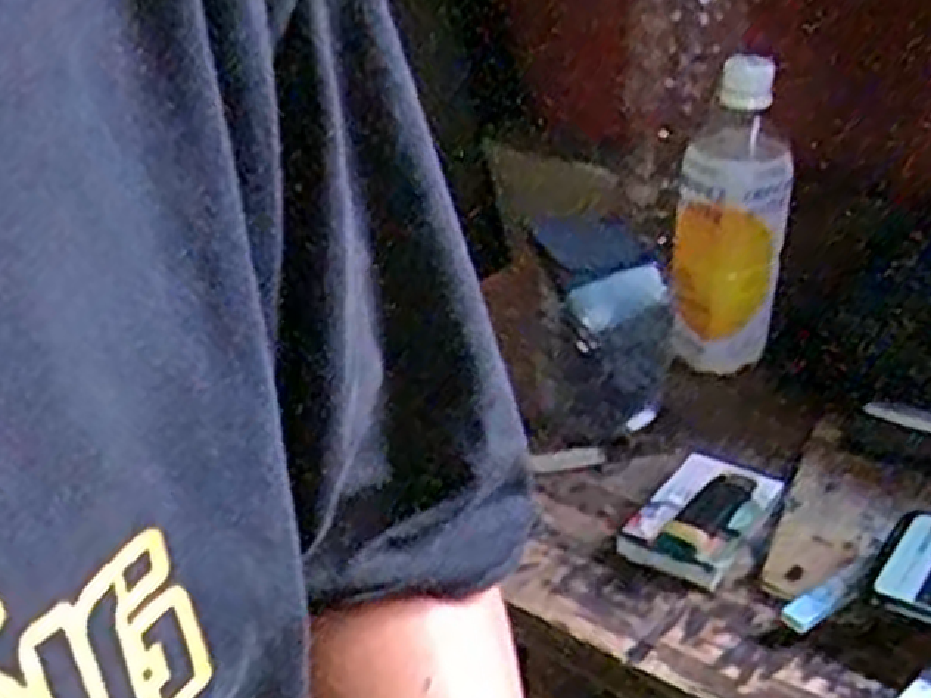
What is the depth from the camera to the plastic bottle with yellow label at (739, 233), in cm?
75.3
